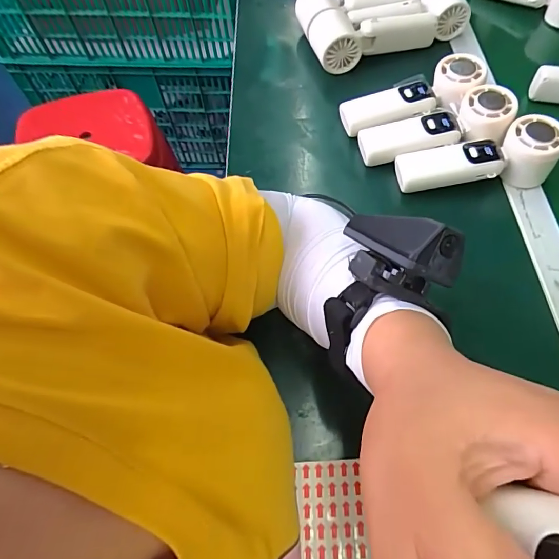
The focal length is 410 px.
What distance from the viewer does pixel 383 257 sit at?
199mm

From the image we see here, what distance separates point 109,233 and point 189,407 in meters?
0.092

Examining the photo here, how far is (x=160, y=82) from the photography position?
1151 mm

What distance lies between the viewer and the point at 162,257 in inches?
8.64

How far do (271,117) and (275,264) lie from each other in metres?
0.286

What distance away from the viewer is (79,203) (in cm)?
19.6

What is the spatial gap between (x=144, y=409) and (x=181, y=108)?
1201mm

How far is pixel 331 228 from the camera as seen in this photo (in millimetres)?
283

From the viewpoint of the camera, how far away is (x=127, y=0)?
94.6cm

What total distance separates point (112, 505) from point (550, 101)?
59.1 centimetres

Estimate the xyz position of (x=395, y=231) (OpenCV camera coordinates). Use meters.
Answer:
(0.062, -0.026, 0.205)

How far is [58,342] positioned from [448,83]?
17.34 inches

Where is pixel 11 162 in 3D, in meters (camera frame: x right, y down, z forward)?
(-0.115, -0.053, 0.190)

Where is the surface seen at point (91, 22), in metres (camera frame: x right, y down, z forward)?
(-0.446, -0.627, 0.999)

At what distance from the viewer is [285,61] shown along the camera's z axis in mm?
511

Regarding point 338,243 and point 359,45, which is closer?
point 338,243

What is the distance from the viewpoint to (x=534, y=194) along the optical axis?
1.320 feet

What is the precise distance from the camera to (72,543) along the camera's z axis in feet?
0.583

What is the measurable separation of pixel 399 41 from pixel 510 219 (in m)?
0.279

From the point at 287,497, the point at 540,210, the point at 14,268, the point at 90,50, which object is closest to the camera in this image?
the point at 14,268

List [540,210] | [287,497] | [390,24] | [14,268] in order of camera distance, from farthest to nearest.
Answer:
[390,24] > [540,210] > [287,497] > [14,268]

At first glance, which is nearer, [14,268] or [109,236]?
[14,268]

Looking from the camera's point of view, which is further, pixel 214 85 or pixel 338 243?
pixel 214 85
